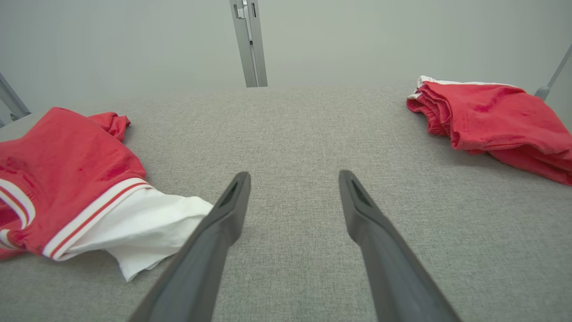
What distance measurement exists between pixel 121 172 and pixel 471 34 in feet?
3.022

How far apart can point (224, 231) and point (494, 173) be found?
27.8cm

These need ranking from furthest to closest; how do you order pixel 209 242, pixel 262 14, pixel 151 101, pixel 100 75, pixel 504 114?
pixel 100 75 > pixel 262 14 > pixel 151 101 > pixel 504 114 > pixel 209 242

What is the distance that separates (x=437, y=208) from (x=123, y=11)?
930 millimetres

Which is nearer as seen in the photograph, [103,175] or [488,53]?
[103,175]

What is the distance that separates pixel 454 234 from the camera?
0.177 m

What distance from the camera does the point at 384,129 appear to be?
0.949ft

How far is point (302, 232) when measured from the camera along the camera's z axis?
7.40 inches

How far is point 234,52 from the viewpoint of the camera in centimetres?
71.1

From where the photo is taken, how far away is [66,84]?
81.1cm

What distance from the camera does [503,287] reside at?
0.148m

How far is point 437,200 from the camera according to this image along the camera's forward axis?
20.2 centimetres

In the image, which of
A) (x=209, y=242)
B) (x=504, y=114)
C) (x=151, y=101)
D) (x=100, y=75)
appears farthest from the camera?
(x=100, y=75)

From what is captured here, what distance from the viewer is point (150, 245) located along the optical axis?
173 mm

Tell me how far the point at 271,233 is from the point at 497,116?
27.5 centimetres

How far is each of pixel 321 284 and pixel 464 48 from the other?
847 mm

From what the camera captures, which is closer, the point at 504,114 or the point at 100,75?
the point at 504,114

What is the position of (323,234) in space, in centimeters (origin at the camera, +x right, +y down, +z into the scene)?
(3.2, 6.3, 18.6)

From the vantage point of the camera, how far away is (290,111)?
0.343 meters

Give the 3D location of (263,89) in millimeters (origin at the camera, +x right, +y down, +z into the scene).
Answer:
(-42, -138, 434)

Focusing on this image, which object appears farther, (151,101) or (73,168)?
(151,101)

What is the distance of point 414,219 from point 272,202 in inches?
4.97

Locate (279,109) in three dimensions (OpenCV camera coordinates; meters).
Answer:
(-0.008, -0.080, 0.350)
